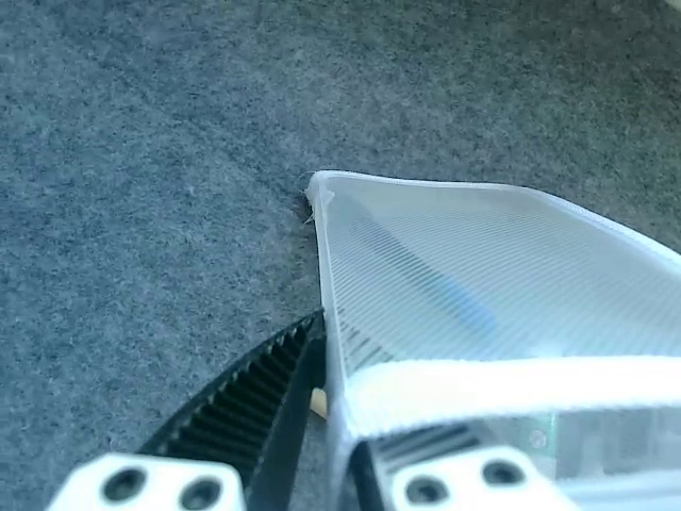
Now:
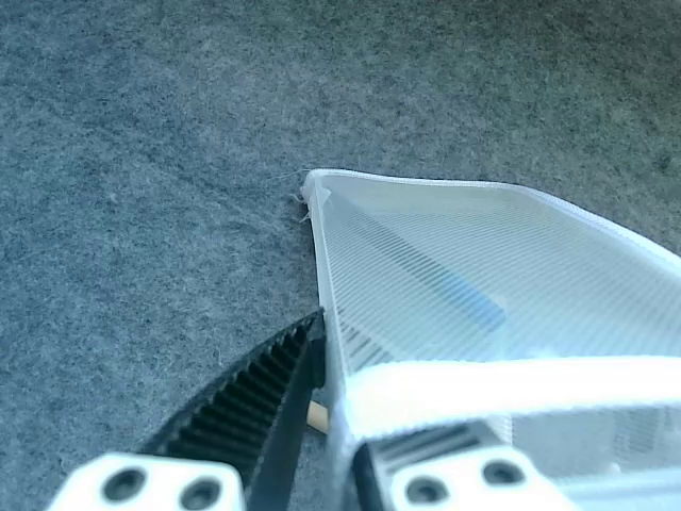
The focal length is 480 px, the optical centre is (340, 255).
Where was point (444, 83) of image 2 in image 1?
[525, 121]
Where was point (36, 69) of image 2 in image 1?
[135, 56]
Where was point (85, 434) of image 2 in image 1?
[136, 418]
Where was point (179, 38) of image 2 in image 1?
[272, 44]
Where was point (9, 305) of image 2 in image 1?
[80, 280]
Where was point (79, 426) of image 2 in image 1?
[131, 408]
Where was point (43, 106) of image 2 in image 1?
[136, 93]
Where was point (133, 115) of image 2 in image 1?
[220, 113]
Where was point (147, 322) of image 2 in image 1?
[208, 316]
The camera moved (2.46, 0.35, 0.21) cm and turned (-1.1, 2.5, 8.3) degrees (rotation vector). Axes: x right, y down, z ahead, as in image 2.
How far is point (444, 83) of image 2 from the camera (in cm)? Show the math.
Match in image 1: (525, 121)
Lens distortion: small
Without the rotation = (525, 121) rotated by (1.1, -2.5, -8.3) degrees = (481, 89)
Parallax in x = 481 - 444 = 37 px
Pixels from centre = 481 - 340 = 141 px
Depth = (focal length · move right - pixels from centre · move ahead) / parallax = (480 · 2.46 - 141 · 0.21) / 37 = (1180.8 - 29.61) / 37 = 1151.19 / 37 = 31.1 cm
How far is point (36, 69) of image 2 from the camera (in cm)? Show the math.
Match in image 1: (135, 56)
Lens distortion: small
Without the rotation = (135, 56) rotated by (1.1, -2.5, -8.3) degrees = (80, 75)
Parallax in x = 80 - 36 = 44 px
Pixels from centre = 80 - 340 = -260 px
Depth = (focal length · move right - pixels from centre · move ahead) / parallax = (480 · 2.46 - (-260) · 0.21) / 44 = (1180.8 - (-54.6)) / 44 = 1235.4 / 44 = 28.1 cm
